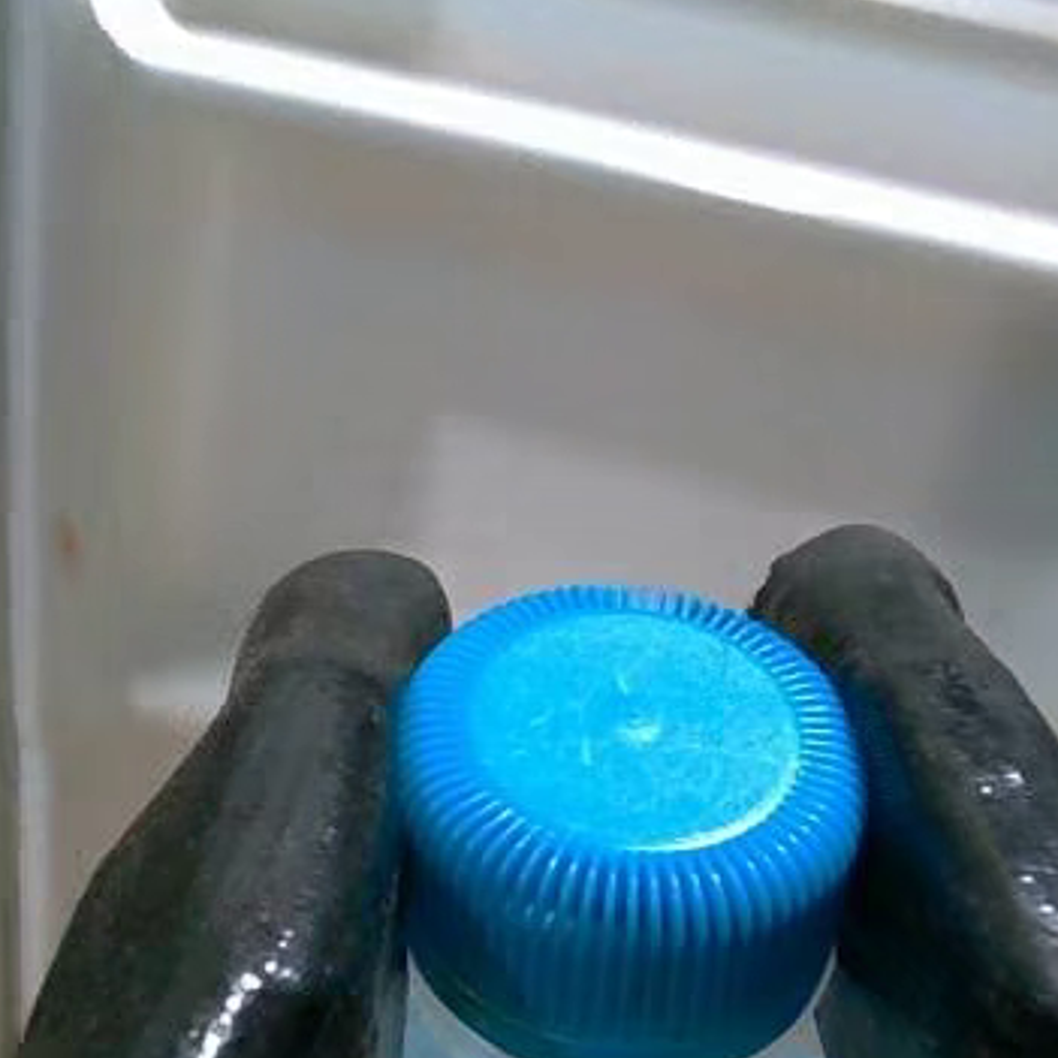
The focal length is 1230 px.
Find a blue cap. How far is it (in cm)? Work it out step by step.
Location: (631, 773)
Opposite edges: (408, 834), (857, 834)
Size in pixels = 857 - 408 = 449 px
Physical size: about 2.6 cm
Depth = focal length * physical size / size in pixels = 1230 * 2.6 / 449 = 7.1 cm
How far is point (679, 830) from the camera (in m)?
0.069
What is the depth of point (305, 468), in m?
0.415
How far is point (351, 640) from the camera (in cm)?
8.1
